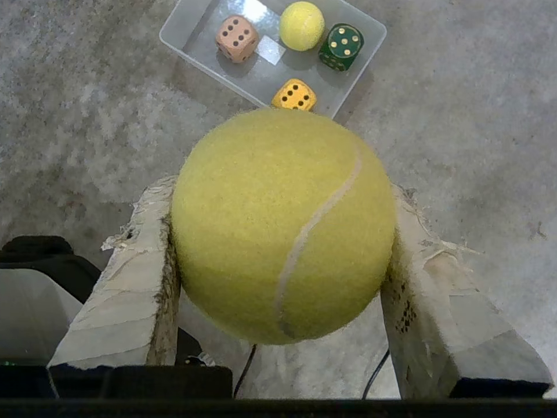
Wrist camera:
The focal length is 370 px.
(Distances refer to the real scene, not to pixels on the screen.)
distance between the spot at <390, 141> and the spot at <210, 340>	44.7 cm
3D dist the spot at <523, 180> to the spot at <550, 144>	7.1 cm
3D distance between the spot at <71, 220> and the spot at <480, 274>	68.3 cm
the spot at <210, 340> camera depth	63.4 cm
